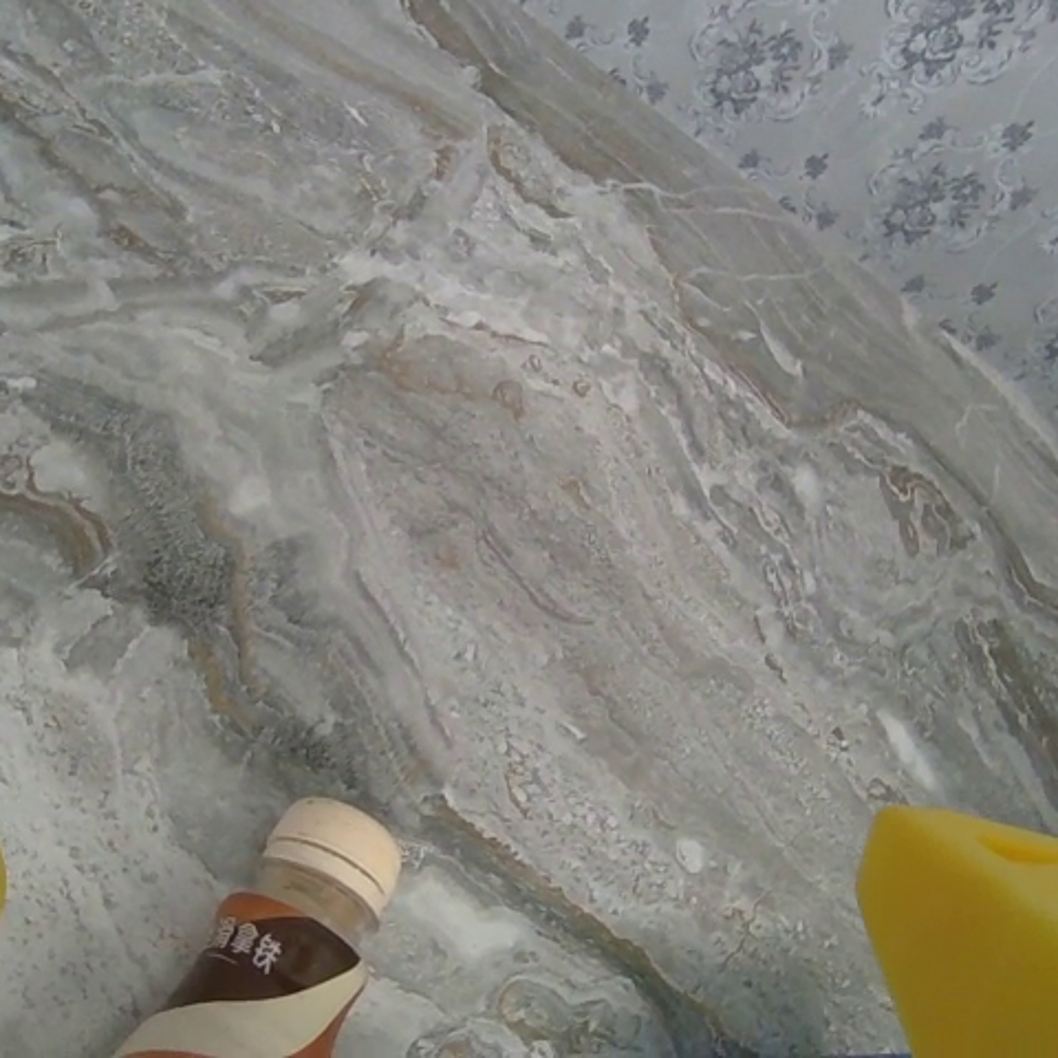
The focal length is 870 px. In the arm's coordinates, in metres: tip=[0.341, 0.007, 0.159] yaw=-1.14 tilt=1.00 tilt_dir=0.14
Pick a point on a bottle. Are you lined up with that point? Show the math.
Bottle: at (270, 990)
Where the gripper would land if lowered straight down: (216, 923)
Offset right in the picture ≈ 0.011 m
Offset up in the picture ≈ -0.013 m
Picture right, in the arm's axes = (cos(yaw), sin(yaw)) = (cos(-1.14), sin(-1.14)) = (0.418, -0.909)
Picture up, in the arm's axes = (-sin(yaw), cos(yaw)) = (0.909, 0.418)
Move = offset right × picture right + offset up × picture up = 0.011 × (0.418, -0.909) + (-0.013) × (0.909, 0.418) = (-0.007, -0.015) m
Target = tip + move = (0.341, 0.007) + (-0.007, -0.015) = (0.334, -0.008) m
Distance to move = √((-0.007)² + (-0.015)²) = 0.017 m
Lined up (within 0.02 m)? 0.017 < 0.02, so yes
